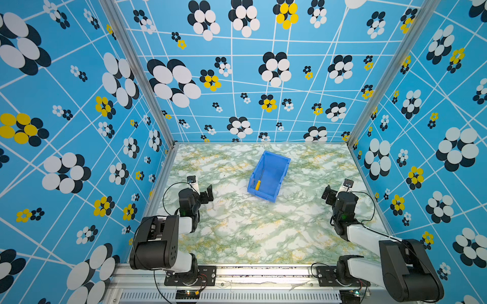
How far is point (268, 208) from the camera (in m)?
0.940
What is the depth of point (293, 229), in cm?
87.3
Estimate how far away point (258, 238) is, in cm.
85.1
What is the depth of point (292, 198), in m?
0.975
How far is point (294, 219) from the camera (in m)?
0.901
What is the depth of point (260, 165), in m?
0.981
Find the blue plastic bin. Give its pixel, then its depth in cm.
(271, 169), 108.4 cm
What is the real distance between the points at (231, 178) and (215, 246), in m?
0.360
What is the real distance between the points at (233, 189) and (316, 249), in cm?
48.8
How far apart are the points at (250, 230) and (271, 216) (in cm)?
12.2
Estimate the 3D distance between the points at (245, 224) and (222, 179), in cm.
28.6
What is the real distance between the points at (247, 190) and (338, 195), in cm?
42.9
